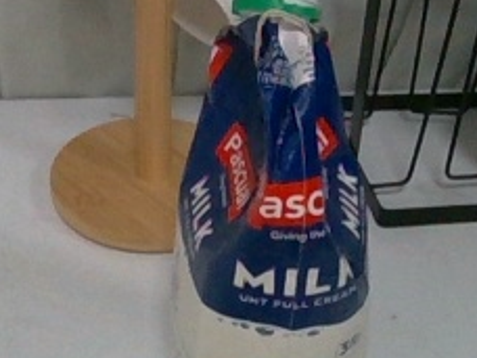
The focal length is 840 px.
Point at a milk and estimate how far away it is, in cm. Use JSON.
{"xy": [273, 248], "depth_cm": 27.0}
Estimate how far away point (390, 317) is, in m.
0.437
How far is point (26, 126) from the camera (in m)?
0.581
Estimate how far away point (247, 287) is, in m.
0.277
